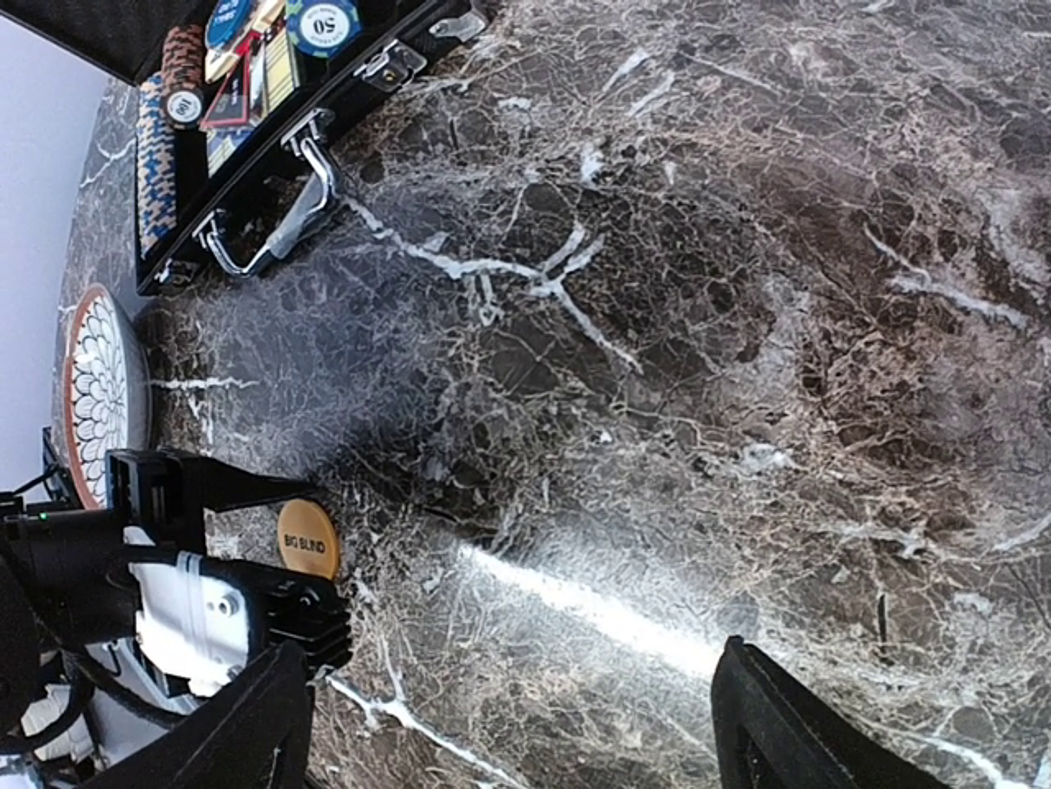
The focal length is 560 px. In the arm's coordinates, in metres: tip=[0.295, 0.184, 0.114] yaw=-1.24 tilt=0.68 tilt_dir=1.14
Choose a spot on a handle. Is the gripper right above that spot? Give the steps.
Handle: pixel (316, 206)
Going straight down, the gripper lands at: (668, 547)
Offset right in the picture ~ -0.168 m
Offset up in the picture ~ 0.146 m
Picture right, in the arm's axes = (cos(yaw), sin(yaw)) = (cos(-1.24), sin(-1.24)) = (0.325, -0.946)
Picture up, in the arm's axes = (-sin(yaw), cos(yaw)) = (0.946, 0.325)
Move = offset right * picture right + offset up * picture up = -0.168 * (0.325, -0.946) + 0.146 * (0.946, 0.325) = (0.084, 0.206) m
Target = tip + move = (0.295, 0.184) + (0.084, 0.206) = (0.379, 0.390) m
Distance to move = sqrt(0.084**2 + 0.206**2) = 0.222 m
Lined up (within 0.02 m)? 0.222 >= 0.02, so no
